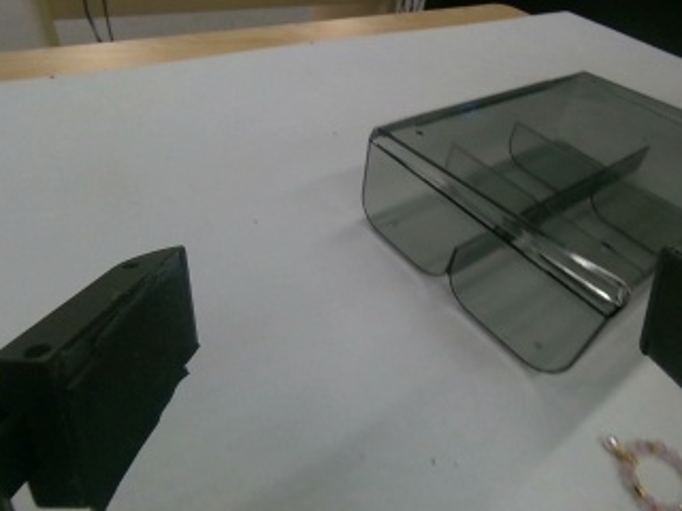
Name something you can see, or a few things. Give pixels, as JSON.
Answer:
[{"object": "ring", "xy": [657, 484]}]

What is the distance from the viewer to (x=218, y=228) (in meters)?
0.221

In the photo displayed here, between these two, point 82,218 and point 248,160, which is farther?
point 248,160

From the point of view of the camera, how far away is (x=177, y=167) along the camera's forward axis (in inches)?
10.00

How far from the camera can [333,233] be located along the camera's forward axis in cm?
22.7

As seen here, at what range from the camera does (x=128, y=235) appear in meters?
0.212

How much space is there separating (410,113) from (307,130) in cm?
8.1

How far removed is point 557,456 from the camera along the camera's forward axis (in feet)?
0.497

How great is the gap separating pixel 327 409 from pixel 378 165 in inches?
4.34

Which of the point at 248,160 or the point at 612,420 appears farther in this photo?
the point at 248,160

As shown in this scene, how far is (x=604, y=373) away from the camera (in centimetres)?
17.8

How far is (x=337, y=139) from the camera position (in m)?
0.293

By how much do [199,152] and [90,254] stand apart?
0.302 feet

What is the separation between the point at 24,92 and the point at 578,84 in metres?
0.350

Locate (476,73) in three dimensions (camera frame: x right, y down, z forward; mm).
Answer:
(120, -162, 402)

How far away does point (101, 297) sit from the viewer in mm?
70

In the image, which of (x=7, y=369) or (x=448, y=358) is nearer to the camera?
(x=7, y=369)

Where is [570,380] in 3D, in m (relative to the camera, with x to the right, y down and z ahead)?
(0.089, 0.049, 0.175)
